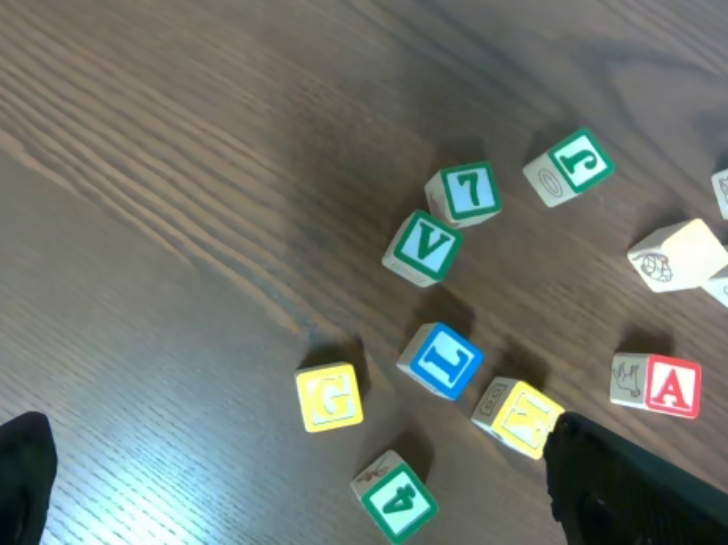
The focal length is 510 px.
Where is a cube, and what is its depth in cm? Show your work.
Location: (673, 390)
Edges: (650, 410), (662, 355)
Apparent size = √((662 − 650)² + (410 − 355)²) = 56 px
True size ≈ 3.0 cm
Distance = focal length × true size ÷ apparent size = 510 × 3.0 ÷ 56 = 27.3 cm
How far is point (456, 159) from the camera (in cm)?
31.5
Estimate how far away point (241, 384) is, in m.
0.29
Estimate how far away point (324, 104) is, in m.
0.32
